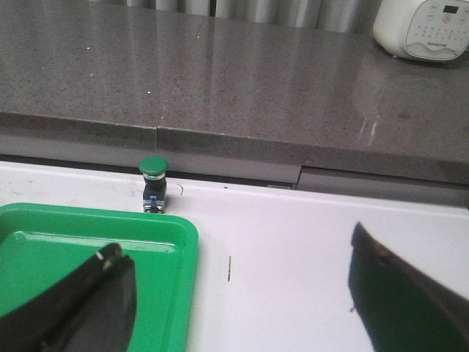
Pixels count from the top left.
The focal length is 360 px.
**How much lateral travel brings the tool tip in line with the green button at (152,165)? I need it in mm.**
113mm left to line up with the green button at (152,165).

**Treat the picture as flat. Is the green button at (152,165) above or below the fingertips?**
The green button at (152,165) appears above the fingertips in the picture.

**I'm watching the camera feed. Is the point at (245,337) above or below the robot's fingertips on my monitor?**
The point at (245,337) appears below the robot's fingertips in the picture.

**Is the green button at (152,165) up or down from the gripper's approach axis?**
To aim directly at the green button at (152,165), the end effector must shift, in its own frame, down.

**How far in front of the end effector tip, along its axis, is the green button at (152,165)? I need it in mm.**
353mm from the fingertips.

